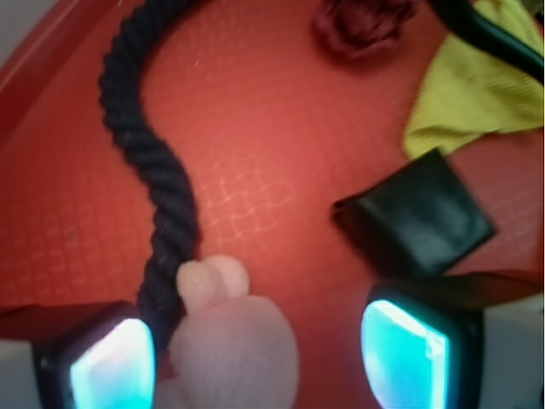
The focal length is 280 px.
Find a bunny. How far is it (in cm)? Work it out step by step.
Pixel: (234, 349)
Endpoints: (175, 331), (292, 331)
Apparent span = 292 − 175 = 117 px
Real span ≈ 3.8 cm
Distance from the camera = focal length × real span / apparent span = 280 × 3.8 / 117 = 9.1 cm
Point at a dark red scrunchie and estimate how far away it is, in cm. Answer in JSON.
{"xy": [362, 25], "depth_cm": 11.3}
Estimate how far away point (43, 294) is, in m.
0.108
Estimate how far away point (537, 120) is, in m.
0.119
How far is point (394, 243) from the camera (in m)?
0.094
